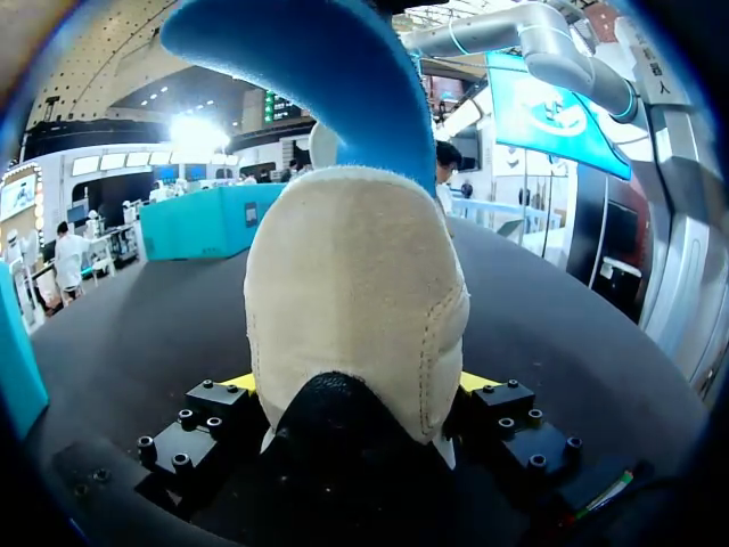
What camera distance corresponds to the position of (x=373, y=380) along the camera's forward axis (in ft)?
0.219

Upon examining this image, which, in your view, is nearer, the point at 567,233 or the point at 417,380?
the point at 417,380

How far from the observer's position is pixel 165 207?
1.235 ft

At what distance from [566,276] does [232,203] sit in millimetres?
643

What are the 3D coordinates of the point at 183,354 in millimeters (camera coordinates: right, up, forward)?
(-152, -65, 156)

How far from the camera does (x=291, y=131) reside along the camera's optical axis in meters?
5.357

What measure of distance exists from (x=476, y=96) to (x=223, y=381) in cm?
627.7

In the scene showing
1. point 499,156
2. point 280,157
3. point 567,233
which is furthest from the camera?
point 280,157

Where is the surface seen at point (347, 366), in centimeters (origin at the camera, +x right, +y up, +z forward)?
(-0.4, -2.5, 6.7)

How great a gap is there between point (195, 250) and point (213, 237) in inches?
2.46

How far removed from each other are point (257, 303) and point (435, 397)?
6.6 cm

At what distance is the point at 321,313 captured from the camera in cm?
6.7

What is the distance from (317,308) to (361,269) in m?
0.017

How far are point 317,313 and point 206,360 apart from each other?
0.496 ft

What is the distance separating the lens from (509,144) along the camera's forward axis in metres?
1.006

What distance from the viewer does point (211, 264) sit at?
377 millimetres

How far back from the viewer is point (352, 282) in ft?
0.215

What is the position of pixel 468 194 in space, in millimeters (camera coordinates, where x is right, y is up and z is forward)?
(2288, 1822, 4605)

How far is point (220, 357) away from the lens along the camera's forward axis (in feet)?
0.529

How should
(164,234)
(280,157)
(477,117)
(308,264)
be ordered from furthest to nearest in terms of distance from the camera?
(280,157) → (477,117) → (164,234) → (308,264)

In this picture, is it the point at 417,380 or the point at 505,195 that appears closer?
the point at 417,380

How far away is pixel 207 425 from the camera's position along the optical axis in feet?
0.200

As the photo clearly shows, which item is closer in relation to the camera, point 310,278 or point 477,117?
point 310,278
